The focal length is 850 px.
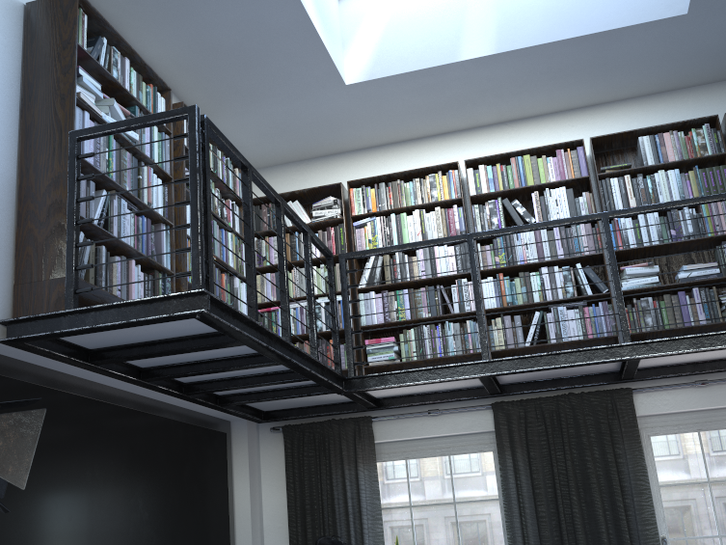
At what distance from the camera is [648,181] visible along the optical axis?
6016 mm

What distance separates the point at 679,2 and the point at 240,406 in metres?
3.94

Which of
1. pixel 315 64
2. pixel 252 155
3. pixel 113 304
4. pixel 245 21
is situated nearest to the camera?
pixel 113 304

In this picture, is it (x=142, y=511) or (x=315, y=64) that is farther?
(x=315, y=64)

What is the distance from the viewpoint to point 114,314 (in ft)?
11.3

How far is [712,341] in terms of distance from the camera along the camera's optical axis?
5.01 meters

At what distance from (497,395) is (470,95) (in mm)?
2147

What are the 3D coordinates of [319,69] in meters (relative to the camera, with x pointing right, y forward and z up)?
(-0.29, 5.68, 1.35)

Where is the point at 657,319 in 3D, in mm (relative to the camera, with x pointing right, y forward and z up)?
(1939, 5748, -312)

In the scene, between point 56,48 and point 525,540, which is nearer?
point 56,48

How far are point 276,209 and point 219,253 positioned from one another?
91 cm

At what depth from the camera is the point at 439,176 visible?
6400mm

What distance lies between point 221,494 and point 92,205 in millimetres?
2695

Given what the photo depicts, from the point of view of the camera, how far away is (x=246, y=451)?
6179 mm

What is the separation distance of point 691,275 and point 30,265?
4.20m

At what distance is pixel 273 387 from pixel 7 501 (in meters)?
2.11

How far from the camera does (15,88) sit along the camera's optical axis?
3.93 meters

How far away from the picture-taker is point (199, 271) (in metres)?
3.40

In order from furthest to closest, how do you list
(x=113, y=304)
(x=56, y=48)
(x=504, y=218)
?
(x=504, y=218) → (x=56, y=48) → (x=113, y=304)

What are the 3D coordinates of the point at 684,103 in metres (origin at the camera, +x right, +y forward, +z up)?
(2.35, 6.38, 1.24)

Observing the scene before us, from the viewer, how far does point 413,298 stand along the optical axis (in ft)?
20.3

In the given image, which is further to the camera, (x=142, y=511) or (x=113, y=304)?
(x=142, y=511)

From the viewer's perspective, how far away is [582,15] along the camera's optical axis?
5.62 meters
